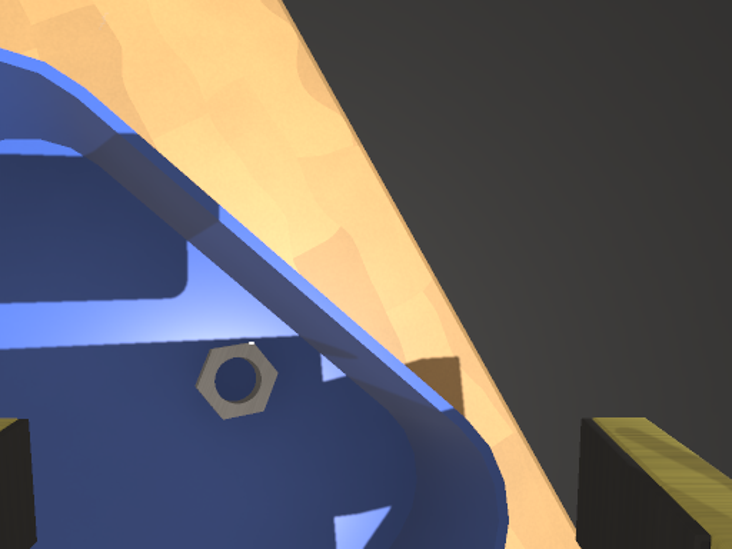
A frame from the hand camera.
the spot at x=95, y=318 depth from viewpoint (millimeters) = 145
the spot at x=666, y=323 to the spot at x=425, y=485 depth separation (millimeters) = 835
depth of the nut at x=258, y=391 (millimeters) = 146
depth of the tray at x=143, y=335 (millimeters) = 147
